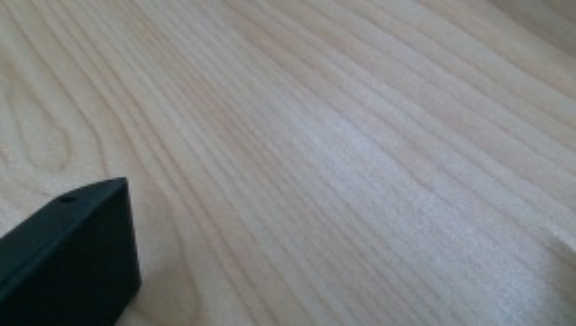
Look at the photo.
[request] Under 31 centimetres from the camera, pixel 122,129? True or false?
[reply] True.
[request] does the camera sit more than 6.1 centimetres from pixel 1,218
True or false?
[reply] True.
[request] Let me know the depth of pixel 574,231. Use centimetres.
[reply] 12.0
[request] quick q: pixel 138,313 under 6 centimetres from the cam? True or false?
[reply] False.
